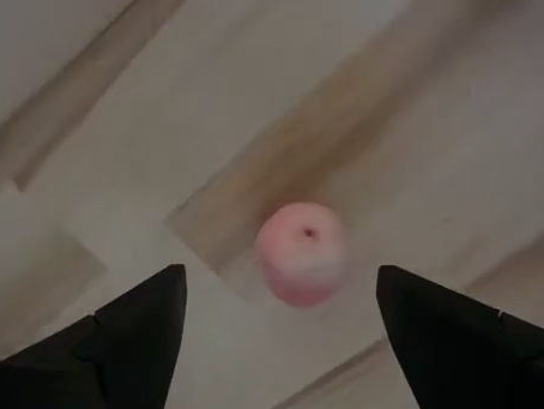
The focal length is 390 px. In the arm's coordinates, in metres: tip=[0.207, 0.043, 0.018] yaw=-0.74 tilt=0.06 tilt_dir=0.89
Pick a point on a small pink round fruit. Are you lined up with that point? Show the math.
Small pink round fruit: at (310, 235)
Spot straight below the gripper: (277, 252)
Gap right in the image: about 0.009 m
Gap up in the image: about 0.012 m
Image right, in the arm's axes = (cos(yaw), sin(yaw)) = (cos(-0.74), sin(-0.74)) = (0.738, -0.674)
Image up, in the arm's axes = (-sin(yaw), cos(yaw)) = (0.674, 0.738)
Move = gap right * image right + gap up * image up = 0.009 * (0.738, -0.674) + 0.012 * (0.674, 0.738) = (0.015, 0.003) m
Goal = tip + move = (0.207, 0.043) + (0.015, 0.003) = (0.222, 0.046) m
Length of the move = sqrt(0.015^2 + 0.003^2) = 0.015 m
Lined up (within 0.02 m)? 0.015 < 0.02, so yes
